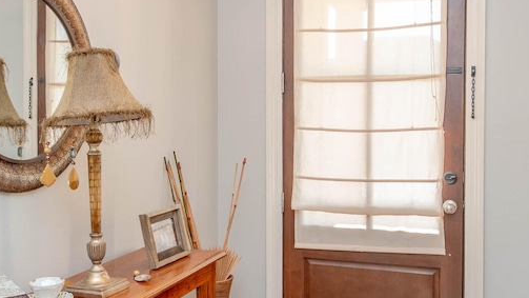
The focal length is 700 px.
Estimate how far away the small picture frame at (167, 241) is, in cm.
250.0
